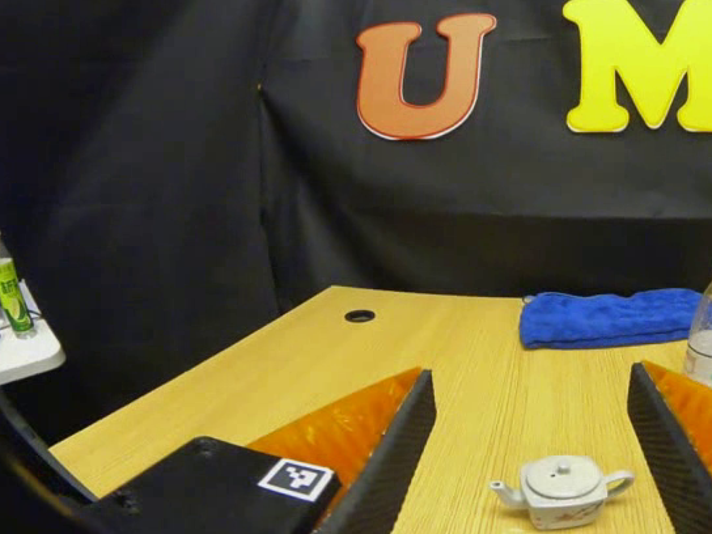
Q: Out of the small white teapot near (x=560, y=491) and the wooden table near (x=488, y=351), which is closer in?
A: The small white teapot
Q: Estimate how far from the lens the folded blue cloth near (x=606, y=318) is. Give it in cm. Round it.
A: 51 cm
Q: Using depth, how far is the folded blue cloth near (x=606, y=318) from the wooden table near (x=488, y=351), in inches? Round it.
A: 7 in
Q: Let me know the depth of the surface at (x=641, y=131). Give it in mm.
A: 517 mm
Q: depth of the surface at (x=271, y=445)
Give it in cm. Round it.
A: 11 cm
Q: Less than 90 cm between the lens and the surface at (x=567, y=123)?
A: Yes
